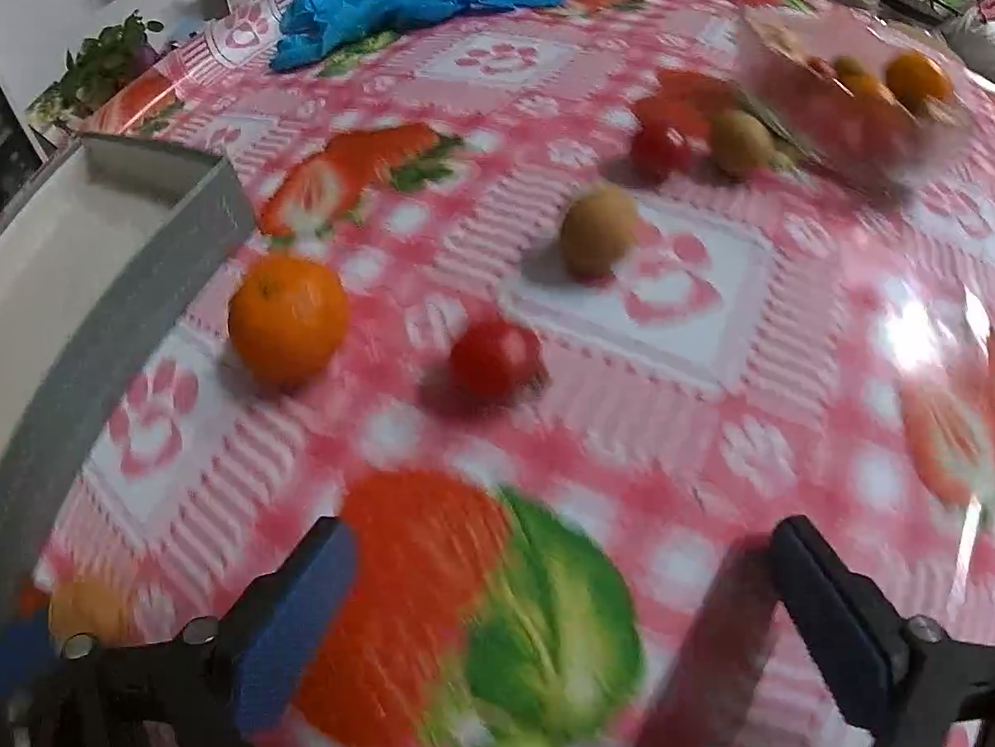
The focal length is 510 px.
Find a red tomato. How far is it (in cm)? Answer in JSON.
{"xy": [498, 355], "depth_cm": 11.9}
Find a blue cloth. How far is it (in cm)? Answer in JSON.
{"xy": [342, 5], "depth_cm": 24.9}
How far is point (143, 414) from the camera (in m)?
0.131
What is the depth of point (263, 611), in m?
0.071
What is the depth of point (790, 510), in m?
0.117
